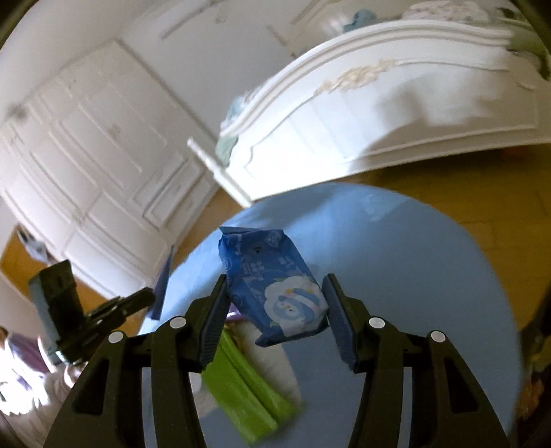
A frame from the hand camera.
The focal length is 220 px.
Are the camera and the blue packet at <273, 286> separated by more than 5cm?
Yes.
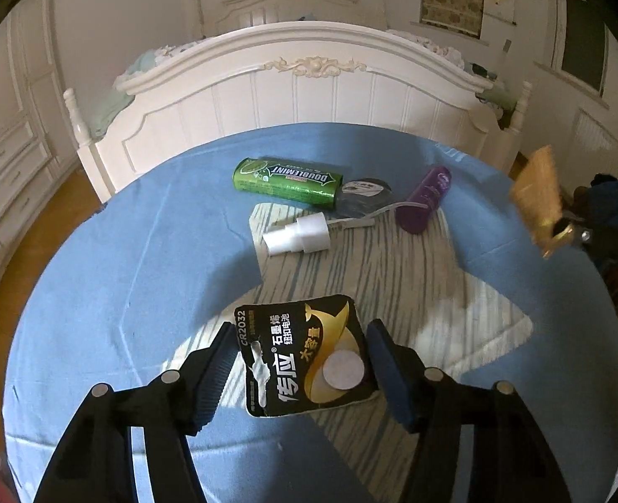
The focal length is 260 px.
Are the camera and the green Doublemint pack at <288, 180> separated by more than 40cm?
No.
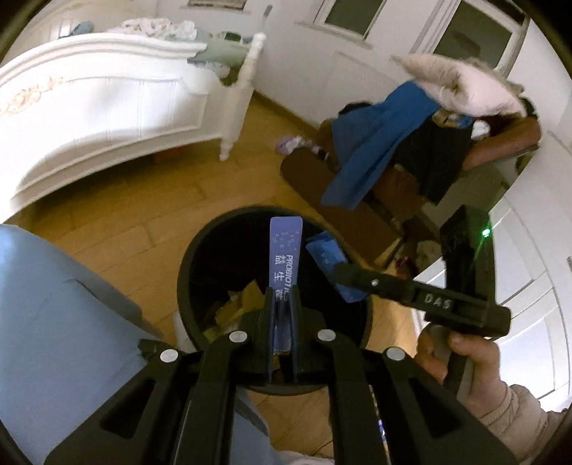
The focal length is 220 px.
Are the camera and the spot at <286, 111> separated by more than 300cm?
No.
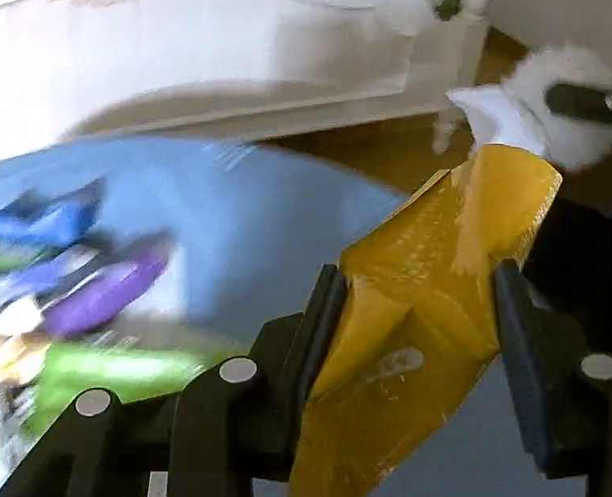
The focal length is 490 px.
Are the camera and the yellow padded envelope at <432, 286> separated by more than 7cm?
Yes.
